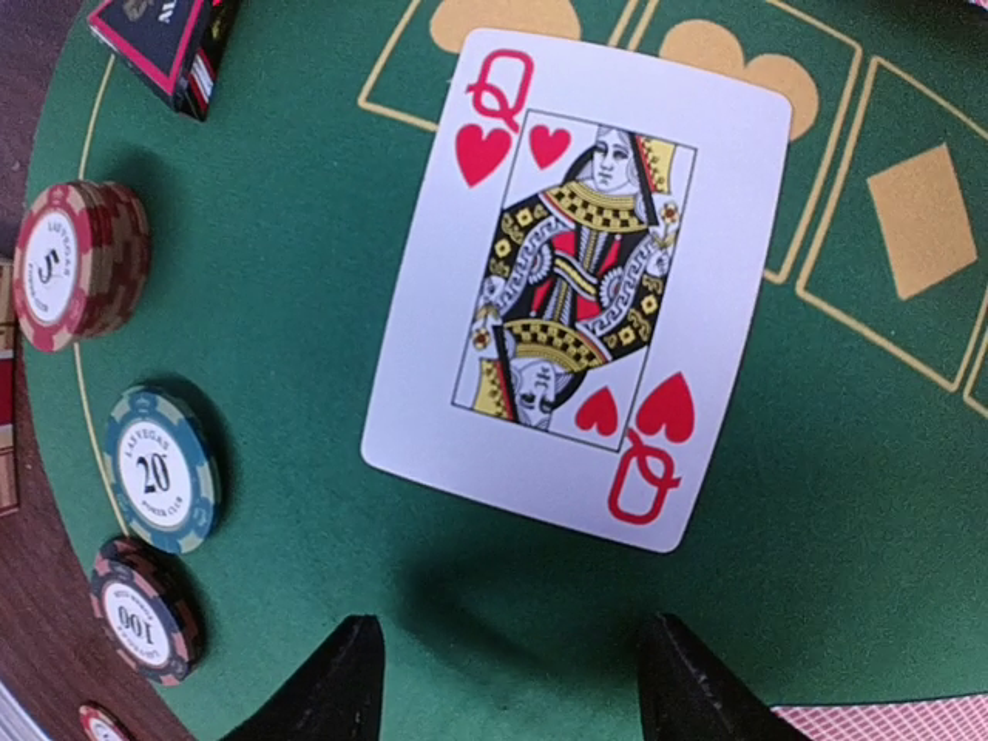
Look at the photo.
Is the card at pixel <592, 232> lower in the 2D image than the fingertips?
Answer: No.
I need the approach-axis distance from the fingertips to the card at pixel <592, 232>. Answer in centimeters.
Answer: The card at pixel <592, 232>: 2.7 centimeters.
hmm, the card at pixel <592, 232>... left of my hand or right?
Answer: The card at pixel <592, 232>? right.
